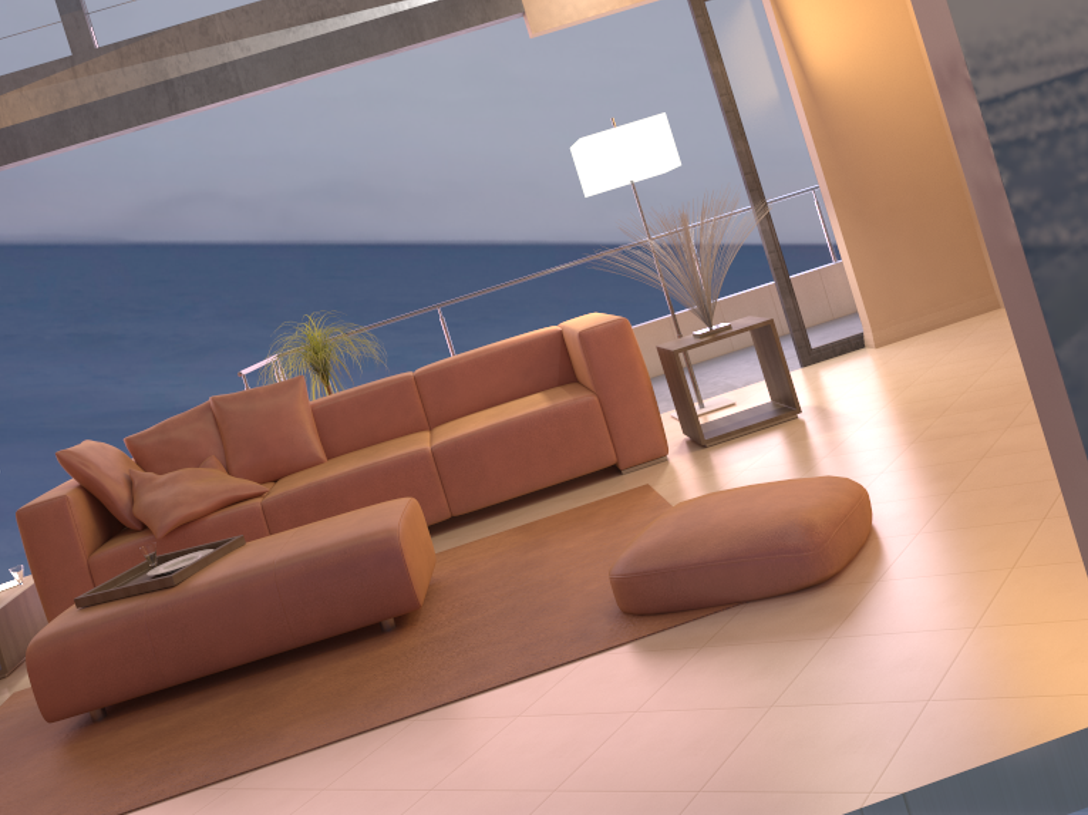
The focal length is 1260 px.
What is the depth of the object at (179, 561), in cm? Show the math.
Endpoints: (148, 576), (211, 549)
Physical size ≈ 24.1 cm
Size in the image = √((211 − 148)² + (576 − 549)²) = 69 px
Distance from the camera = focal length × physical size ÷ size in the image = 1260 × 24.1 ÷ 69 = 440.1 cm
